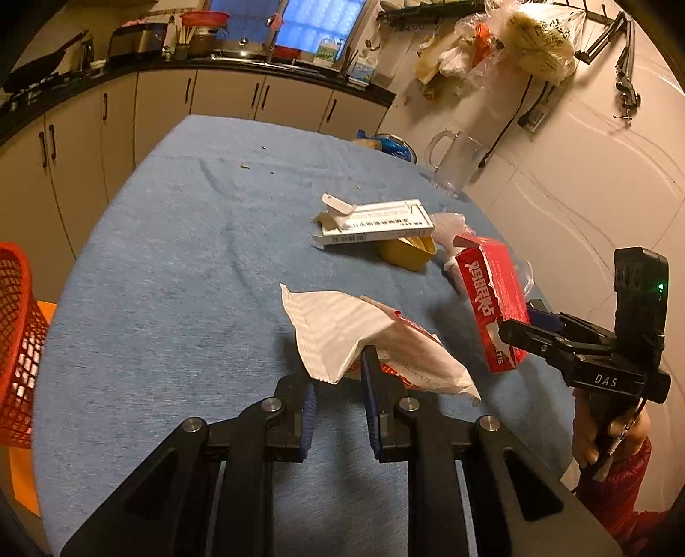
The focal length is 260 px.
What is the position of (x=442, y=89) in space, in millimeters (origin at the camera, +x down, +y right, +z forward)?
(-821, 425, 818)

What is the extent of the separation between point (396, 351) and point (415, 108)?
1.322 m

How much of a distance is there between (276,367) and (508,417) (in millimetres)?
224

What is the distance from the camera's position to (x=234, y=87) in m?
0.979

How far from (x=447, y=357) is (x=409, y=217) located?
0.553 feet

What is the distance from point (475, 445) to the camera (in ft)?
0.195

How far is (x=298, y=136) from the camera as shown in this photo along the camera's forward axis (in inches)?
18.12

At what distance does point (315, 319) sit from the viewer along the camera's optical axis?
11.9cm

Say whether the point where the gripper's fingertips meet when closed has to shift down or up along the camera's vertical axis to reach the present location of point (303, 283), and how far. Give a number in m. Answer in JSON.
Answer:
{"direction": "up", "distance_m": 0.036}

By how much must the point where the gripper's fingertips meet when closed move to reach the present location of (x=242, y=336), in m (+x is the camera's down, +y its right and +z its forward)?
(-0.001, -0.066, 0.035)

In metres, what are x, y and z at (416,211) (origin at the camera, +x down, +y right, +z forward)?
(-0.079, 0.081, 0.265)

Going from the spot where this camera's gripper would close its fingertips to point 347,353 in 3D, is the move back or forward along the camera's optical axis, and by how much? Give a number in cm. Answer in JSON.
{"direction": "back", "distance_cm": 2.6}

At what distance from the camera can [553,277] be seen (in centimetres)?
51.0

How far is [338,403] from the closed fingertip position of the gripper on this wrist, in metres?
0.052

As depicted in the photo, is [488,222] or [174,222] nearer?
[174,222]

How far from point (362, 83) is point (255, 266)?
1.820 m

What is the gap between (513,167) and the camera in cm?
60.6

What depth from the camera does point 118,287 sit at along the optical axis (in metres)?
0.144

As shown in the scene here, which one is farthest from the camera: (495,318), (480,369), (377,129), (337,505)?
(377,129)

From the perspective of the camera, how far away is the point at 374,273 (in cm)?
26.1

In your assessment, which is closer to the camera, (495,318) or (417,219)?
(495,318)

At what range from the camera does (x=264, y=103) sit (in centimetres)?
109.5

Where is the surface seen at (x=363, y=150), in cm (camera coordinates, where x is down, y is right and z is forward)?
(-30.3, 5.2, 53.4)

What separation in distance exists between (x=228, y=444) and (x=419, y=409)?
6.0cm

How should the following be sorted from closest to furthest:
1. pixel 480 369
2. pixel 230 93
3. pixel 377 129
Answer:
pixel 480 369, pixel 230 93, pixel 377 129

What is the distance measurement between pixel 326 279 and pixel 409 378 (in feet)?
0.401

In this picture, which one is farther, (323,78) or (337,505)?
(323,78)
